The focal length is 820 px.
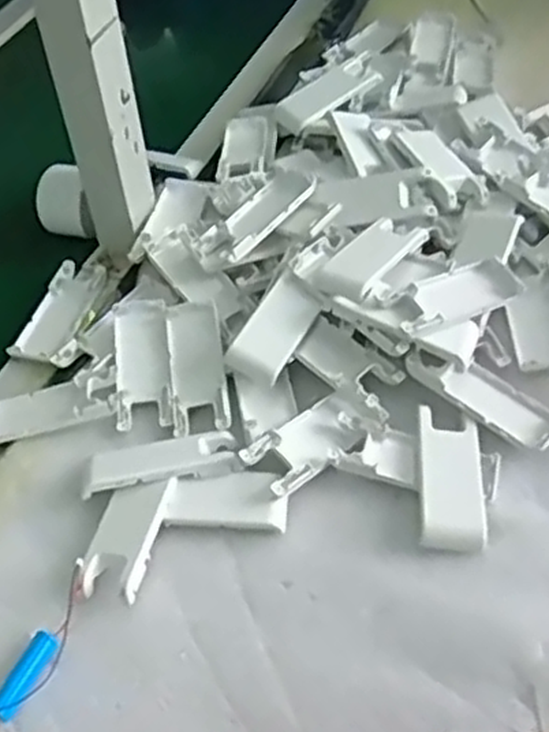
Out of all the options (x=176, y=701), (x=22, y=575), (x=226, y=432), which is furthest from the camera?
(x=226, y=432)

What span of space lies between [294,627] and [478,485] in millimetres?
144

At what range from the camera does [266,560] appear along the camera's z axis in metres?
0.494

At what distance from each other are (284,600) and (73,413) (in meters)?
0.189

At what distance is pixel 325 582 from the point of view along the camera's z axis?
484 millimetres

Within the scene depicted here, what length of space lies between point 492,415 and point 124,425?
24.4cm

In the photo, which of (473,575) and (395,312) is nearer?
(473,575)

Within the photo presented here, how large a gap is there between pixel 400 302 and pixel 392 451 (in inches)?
3.90

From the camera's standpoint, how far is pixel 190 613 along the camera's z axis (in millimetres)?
478

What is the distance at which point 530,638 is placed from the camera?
457 mm

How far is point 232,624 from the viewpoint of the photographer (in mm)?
476

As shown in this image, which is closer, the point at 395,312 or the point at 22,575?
the point at 22,575

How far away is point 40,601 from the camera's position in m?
0.482

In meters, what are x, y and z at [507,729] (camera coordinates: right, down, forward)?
(0.121, 0.190, 0.429)

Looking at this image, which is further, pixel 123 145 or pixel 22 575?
pixel 123 145

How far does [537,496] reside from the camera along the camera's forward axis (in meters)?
0.513

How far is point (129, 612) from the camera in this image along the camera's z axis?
18.49 inches

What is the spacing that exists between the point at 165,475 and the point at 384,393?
6.13 inches

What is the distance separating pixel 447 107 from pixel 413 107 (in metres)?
0.048

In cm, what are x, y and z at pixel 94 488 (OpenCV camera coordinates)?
(-11.4, 7.8, 51.5)

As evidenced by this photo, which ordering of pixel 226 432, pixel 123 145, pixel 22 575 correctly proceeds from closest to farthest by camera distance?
pixel 22 575 → pixel 226 432 → pixel 123 145

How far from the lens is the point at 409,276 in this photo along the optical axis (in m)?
0.602

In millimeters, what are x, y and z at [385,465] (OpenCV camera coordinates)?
(70, 63, 525)
